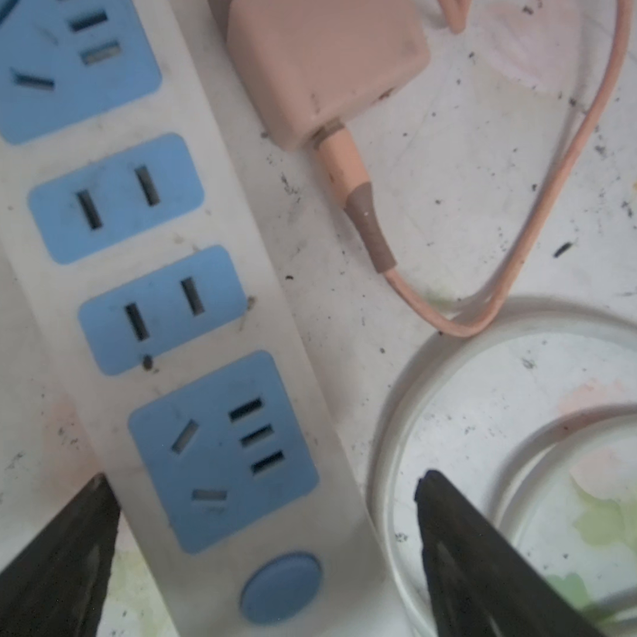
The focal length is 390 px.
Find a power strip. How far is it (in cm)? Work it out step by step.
Location: (47, 40)
Edges: (42, 330), (262, 243)
Size in the image = √((262 - 42)² + (330 - 243)²) = 237 px
Physical size ≈ 4.9 cm
Distance from the camera = focal length × physical size / size in the image = 390 × 4.9 / 237 = 8.1 cm
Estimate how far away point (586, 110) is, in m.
0.132
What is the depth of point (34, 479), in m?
0.109
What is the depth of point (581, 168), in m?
0.132
